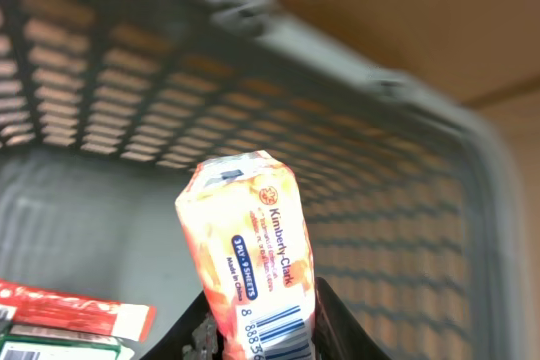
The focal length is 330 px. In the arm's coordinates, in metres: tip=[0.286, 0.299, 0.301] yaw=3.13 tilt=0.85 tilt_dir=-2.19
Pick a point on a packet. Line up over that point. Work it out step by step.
Packet: at (239, 208)
Spot straight below the gripper: (266, 295)
Error right in the picture ≈ -0.021 m
Error up in the picture ≈ 0.022 m
Picture right, in the arm's axes = (cos(yaw), sin(yaw)) = (cos(3.13), sin(3.13)) = (-1.000, 0.012)
Picture up, in the arm's axes = (-sin(yaw), cos(yaw)) = (-0.012, -1.000)
Move = error right * picture right + error up * picture up = -0.021 * (-1.000, 0.012) + 0.022 * (-0.012, -1.000) = (0.021, -0.022) m
Target = tip + move = (0.286, 0.299) + (0.021, -0.022) = (0.307, 0.277) m
Distance to move = sqrt(0.021^2 + (-0.022)^2) = 0.030 m
Lined up before the move (within 0.02 m)? 0.030 >= 0.02, so no
